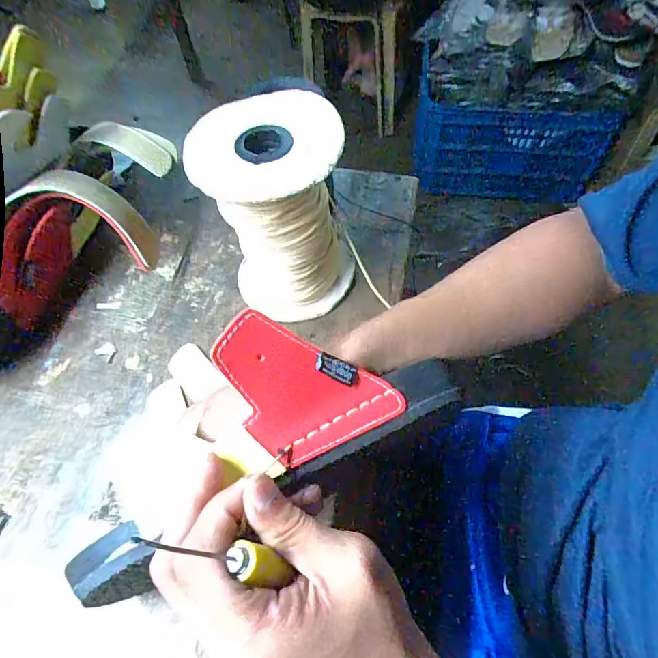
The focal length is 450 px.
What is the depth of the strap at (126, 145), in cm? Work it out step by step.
Edges: (89, 127), (176, 163)
Real size ~ 7.8 cm
Size in the image = sqrt((176 - 89)**2 + (163 - 127)**2) = 94 px
Distance = focal length * real size / size in the image = 450 * 7.8 / 94 = 37.3 cm
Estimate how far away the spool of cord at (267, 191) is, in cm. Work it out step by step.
Edges: (279, 90), (279, 322)
Real size ~ 17.7 cm
Size in the image = 322 - 90 = 232 px
Distance = focal length * real size / size in the image = 450 * 17.7 / 232 = 34.3 cm
